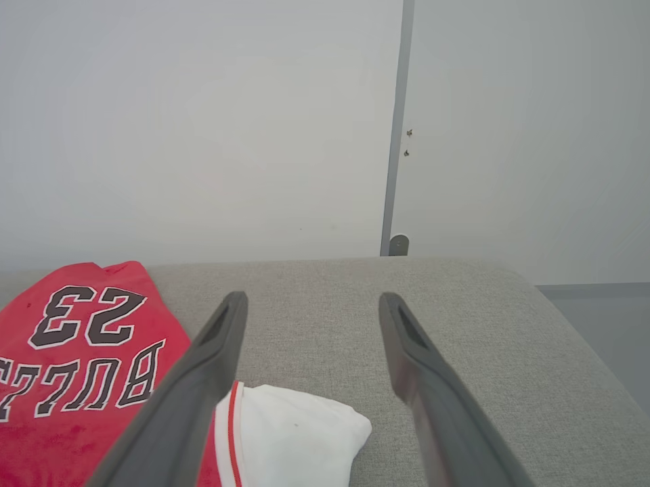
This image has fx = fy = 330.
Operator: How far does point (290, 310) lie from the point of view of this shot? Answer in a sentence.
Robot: The camera is separated from point (290, 310) by 372mm.
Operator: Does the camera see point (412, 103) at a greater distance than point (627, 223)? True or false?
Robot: False
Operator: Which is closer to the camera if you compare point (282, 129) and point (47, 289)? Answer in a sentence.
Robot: Comparing point (282, 129) and point (47, 289), the smaller distance from the camera belongs to point (47, 289).
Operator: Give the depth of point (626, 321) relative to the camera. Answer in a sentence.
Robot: The image puts point (626, 321) at a depth of 907mm.
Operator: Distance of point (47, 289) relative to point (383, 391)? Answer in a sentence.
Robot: The estimated distance from point (47, 289) to point (383, 391) is 354mm.
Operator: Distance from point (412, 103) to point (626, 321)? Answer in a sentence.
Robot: The direct distance between point (626, 321) and point (412, 103) works out to 866mm.
